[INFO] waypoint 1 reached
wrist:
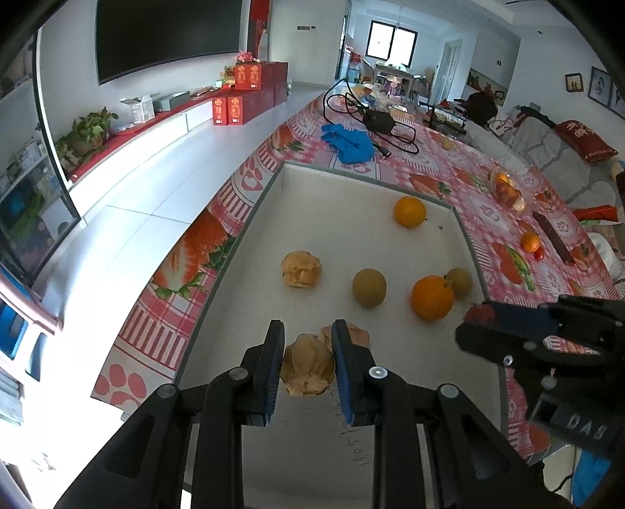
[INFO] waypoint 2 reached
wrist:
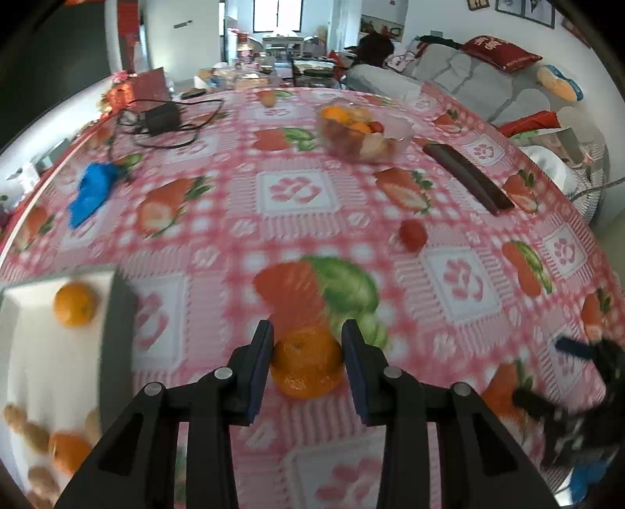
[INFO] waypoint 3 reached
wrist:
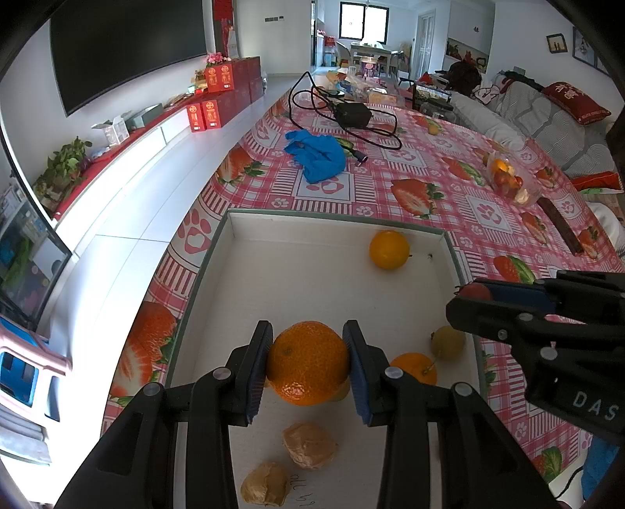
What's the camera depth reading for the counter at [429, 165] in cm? 34.3 cm.
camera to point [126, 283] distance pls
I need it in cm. 84.9 cm.
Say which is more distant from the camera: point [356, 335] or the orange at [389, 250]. The orange at [389, 250].
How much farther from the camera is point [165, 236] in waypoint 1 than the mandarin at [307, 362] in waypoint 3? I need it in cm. 86.9 cm.
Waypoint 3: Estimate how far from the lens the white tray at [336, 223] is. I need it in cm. 21.0 cm.
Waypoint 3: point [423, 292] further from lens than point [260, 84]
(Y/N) N.
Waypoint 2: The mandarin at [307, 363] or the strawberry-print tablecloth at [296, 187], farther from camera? The strawberry-print tablecloth.
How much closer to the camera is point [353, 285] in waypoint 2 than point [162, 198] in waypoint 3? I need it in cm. 101.8 cm.
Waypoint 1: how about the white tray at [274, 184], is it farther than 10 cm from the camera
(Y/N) Y.
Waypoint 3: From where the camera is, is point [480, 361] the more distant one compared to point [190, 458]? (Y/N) Y.
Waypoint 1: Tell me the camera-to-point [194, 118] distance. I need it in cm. 155.9 cm.
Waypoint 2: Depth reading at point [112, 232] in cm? 18.0 cm.
